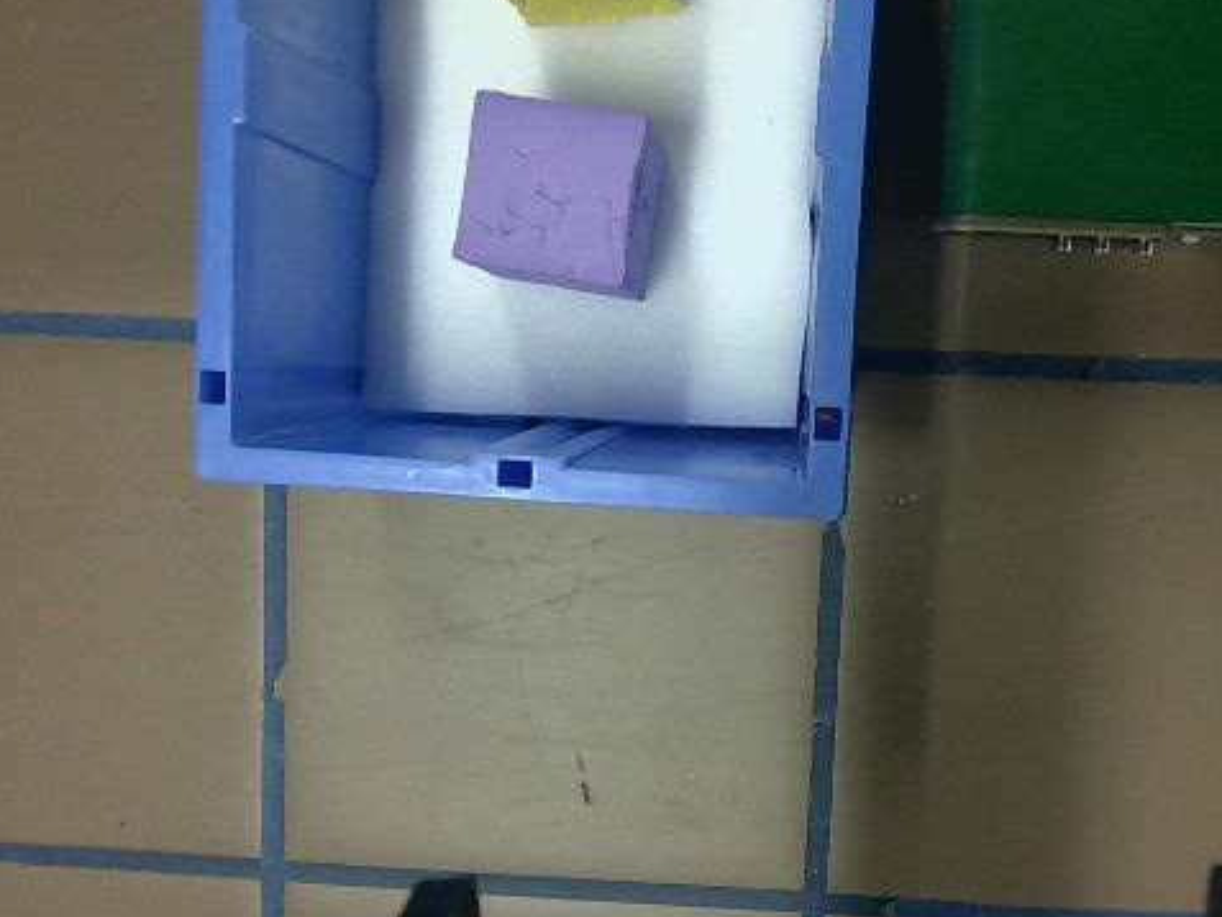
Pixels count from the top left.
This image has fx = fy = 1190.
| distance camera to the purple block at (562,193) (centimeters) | 43.1 |
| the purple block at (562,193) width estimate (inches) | 2.8 |
